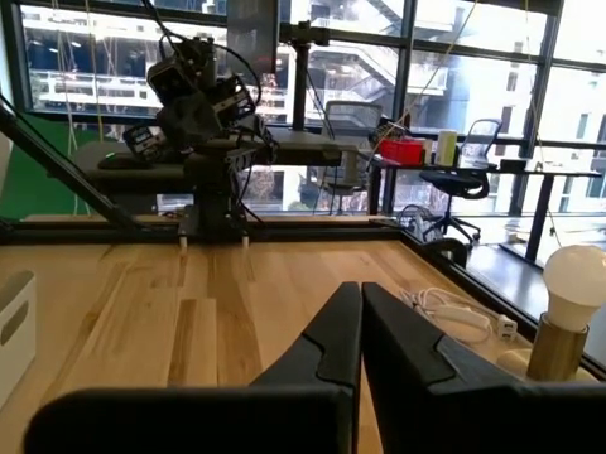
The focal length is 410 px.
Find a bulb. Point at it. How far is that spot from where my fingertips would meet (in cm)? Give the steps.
Where the fingertips would meet: pixel (365, 297), depth ≈ 10.9 cm
Bulb: pixel (580, 275), depth ≈ 34.2 cm
Ahead = object depth − fingertip depth = 34.2 − 10.9 = 23.3 cm
Right of the fingertips ≈ 20.3 cm
Down from the fingertips ≈ 2.2 cm
Total distance = √(ahead² + right² + down²) = √(23.3² + 20.3² + 2.2²) = 31.0 cm
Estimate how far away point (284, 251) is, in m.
0.732
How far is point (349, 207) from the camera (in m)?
3.429
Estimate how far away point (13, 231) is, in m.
0.679
